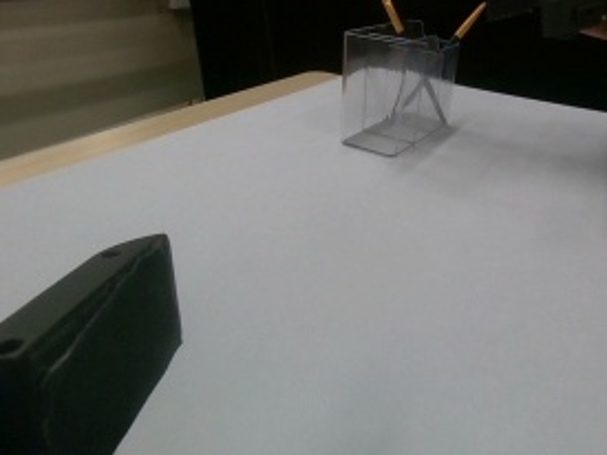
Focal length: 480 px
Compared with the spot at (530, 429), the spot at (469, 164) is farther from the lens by 227 millimetres.
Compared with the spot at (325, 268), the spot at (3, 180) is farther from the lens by 143 millimetres.
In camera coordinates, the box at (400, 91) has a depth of 397 millimetres.
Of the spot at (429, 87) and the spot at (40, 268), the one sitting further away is the spot at (429, 87).
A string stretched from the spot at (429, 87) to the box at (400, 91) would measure 53 millimetres.
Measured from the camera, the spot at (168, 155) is 425 millimetres away.
